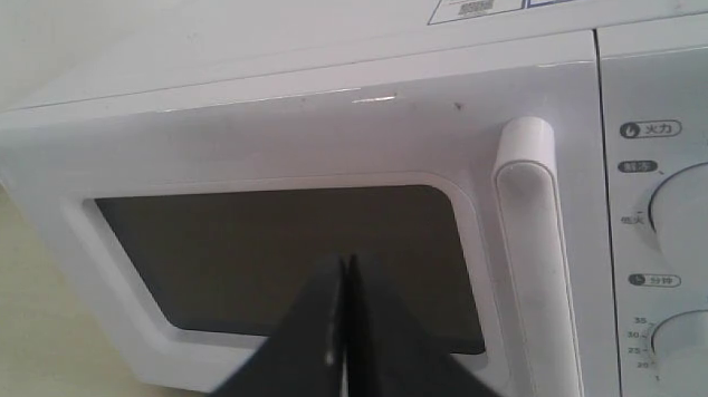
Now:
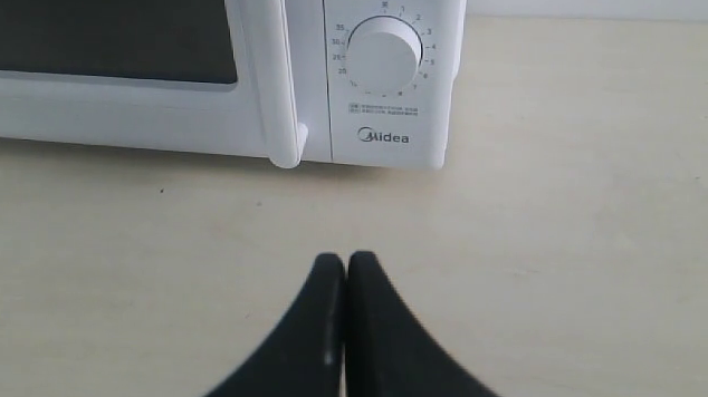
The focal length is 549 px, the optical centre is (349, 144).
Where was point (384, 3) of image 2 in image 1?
[707, 298]
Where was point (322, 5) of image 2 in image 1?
[612, 296]
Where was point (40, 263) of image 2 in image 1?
out of view
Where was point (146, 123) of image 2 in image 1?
hidden
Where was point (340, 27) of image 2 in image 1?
[640, 320]
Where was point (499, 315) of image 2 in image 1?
out of view
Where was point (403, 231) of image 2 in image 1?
out of view
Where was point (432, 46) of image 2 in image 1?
out of view
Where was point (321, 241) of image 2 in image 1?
out of view
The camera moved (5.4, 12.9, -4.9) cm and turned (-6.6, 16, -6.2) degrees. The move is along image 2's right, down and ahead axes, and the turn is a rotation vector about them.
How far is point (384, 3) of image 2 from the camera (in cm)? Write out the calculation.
Match in image 1: (707, 298)
Lens distortion: small
Without the rotation = (707, 298) rotated by (6.6, -16, 6.2) degrees = (500, 242)
Parallax in y = 242 − 3 = 239 px
Pixels from centre = 242 − 144 = 98 px
Depth = (focal length × move down − pixels from centre × move ahead) / parallax = (549 × 12.9 − 98 × (-4.9)) / 239 = (7082.1 − (-480.2)) / 239 = 7562.3 / 239 = 31.6 cm
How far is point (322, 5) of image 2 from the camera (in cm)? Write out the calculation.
Match in image 1: (612, 296)
Lens distortion: small
Without the rotation = (612, 296) rotated by (6.6, -16, 6.2) degrees = (426, 237)
Parallax in y = 237 − 5 = 232 px
Pixels from centre = 237 − 144 = 93 px
Depth = (focal length × move down − pixels from centre × move ahead) / parallax = (549 × 12.9 − 93 × (-4.9)) / 232 = (7082.1 − (-455.7)) / 232 = 7537.8 / 232 = 32.5 cm
